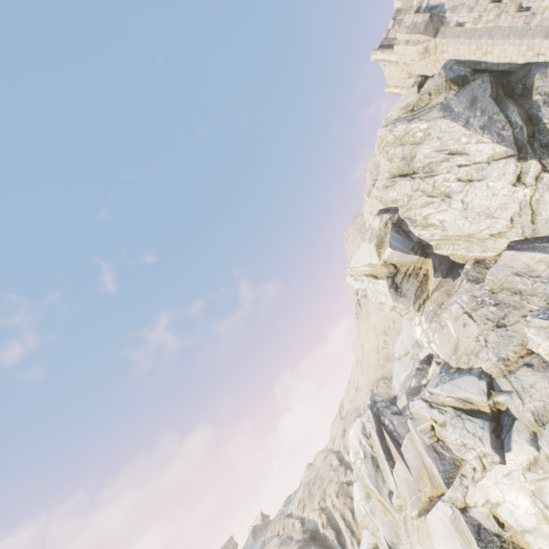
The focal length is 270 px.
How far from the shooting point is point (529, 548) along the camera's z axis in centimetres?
1191

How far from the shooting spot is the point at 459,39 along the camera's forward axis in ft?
63.5

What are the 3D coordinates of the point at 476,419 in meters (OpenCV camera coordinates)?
(11.29, 8.12, 15.34)

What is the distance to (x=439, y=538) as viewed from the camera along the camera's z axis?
15.0 meters

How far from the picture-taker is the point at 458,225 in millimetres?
19734

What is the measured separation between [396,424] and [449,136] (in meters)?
21.6

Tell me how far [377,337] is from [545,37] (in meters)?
47.1

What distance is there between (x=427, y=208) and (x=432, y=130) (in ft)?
18.6

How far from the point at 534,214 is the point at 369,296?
1445cm

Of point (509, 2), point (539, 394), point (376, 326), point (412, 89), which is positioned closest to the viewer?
point (539, 394)

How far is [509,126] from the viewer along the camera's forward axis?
17.3 metres

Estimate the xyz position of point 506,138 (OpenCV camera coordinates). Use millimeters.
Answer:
(14423, -8451, 17062)

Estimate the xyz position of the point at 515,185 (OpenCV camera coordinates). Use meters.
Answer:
(14.73, -5.42, 16.75)

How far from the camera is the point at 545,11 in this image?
1677cm

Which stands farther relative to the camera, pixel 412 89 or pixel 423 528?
pixel 412 89

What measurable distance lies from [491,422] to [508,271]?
29.9 feet

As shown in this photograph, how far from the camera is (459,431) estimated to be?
51.8 ft

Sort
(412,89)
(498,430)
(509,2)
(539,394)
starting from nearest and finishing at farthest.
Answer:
(539,394) → (498,430) → (509,2) → (412,89)

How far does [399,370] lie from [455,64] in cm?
2909

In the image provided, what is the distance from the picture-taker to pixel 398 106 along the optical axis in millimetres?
25422

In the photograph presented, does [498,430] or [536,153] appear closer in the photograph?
[498,430]

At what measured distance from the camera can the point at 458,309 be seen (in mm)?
19672

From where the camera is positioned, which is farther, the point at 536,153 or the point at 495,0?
the point at 495,0
